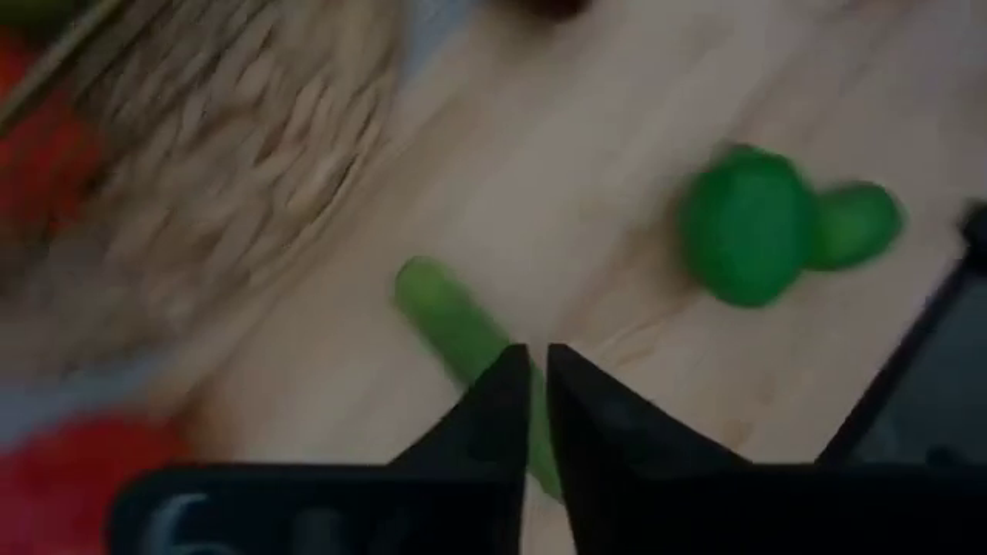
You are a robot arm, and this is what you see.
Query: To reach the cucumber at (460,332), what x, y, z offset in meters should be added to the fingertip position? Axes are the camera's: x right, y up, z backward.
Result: (-0.029, -0.007, -0.153)
